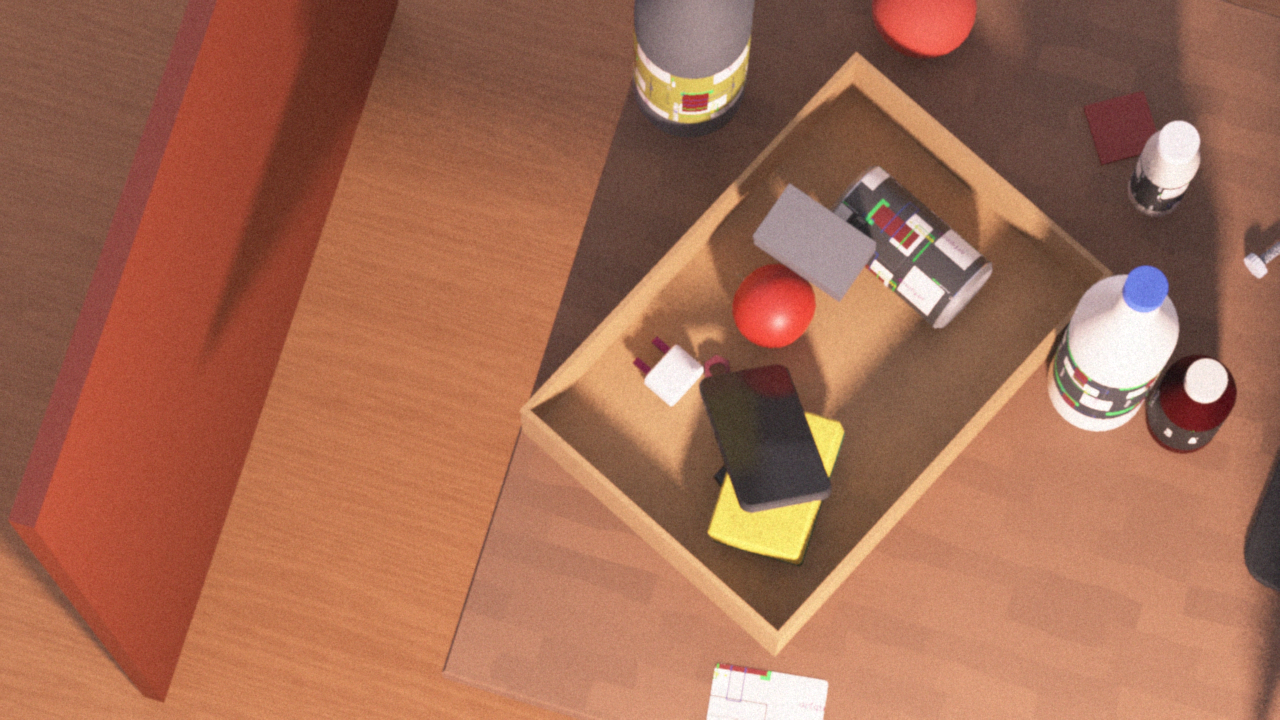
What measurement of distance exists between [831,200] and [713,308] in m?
0.126

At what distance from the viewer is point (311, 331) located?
3.835 metres

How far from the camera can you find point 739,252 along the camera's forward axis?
3.141 metres

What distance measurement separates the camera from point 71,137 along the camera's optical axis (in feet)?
12.720

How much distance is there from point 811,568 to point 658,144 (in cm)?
35.6

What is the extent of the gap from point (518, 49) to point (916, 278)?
917 mm

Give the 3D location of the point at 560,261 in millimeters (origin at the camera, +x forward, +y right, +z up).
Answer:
(3852, -76, 94)

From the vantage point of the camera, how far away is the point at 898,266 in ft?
10.105

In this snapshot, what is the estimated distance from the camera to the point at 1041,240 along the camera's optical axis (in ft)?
10.229

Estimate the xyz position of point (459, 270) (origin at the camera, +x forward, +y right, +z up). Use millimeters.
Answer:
(3850, -171, 85)

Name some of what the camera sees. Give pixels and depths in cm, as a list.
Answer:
- bottle [1191,404]: 300.3 cm

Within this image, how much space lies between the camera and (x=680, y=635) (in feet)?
10.091

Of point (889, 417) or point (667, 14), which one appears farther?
point (889, 417)

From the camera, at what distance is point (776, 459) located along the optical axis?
3.012m

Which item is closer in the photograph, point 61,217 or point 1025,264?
point 1025,264

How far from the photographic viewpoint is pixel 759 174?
10.222 feet

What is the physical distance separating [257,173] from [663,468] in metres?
0.512
